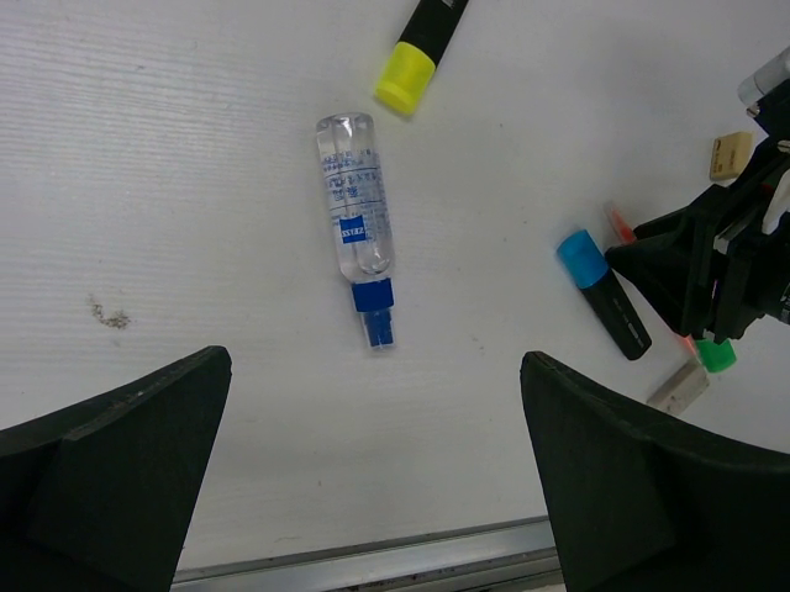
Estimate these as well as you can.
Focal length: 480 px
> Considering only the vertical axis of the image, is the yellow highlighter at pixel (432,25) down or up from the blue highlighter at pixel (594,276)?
up
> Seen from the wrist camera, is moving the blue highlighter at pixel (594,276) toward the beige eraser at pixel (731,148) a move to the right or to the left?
right
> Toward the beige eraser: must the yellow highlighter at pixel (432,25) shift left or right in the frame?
right
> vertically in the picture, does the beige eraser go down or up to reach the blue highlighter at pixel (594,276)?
down
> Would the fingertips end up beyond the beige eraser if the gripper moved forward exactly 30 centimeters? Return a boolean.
true
